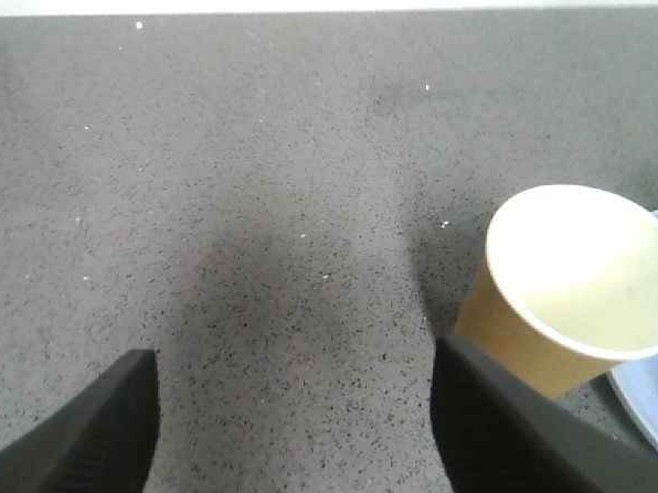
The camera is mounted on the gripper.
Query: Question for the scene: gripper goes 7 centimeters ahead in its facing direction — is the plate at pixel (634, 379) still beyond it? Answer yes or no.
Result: Yes
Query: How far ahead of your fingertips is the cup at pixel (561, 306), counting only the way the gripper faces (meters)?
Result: 0.157 meters.
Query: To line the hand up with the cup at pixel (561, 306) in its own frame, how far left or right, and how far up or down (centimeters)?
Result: It's 14.5 centimeters to the right and 6.9 centimeters down.
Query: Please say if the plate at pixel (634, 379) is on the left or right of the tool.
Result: right
